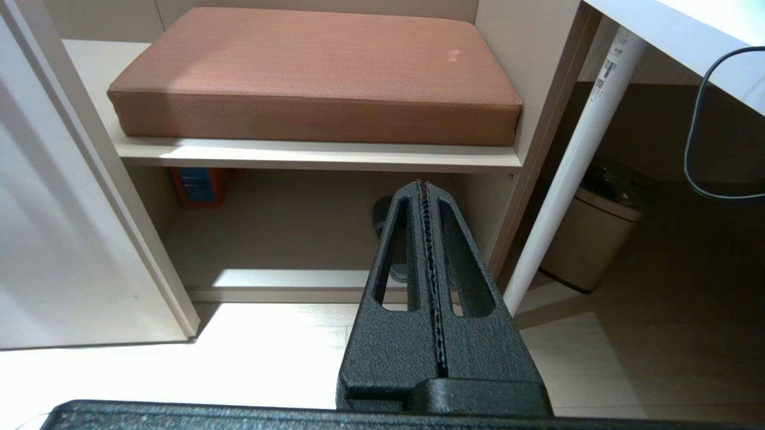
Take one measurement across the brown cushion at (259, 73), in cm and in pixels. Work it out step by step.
Real span ~ 66.0 cm
Edge pixels: (125, 70), (507, 80)
Apparent span = sqrt((507 - 125)**2 + (80 - 70)**2) = 382 px
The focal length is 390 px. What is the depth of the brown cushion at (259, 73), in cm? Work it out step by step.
Distance from the camera = focal length * real span / apparent span = 390 * 66.0 / 382 = 67.4 cm
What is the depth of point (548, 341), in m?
0.881
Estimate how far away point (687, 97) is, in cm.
115.1
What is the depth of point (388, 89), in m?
0.644
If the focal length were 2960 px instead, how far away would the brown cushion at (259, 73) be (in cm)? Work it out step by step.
Distance from the camera = focal length * real span / apparent span = 2960 * 66.0 / 382 = 511.4 cm
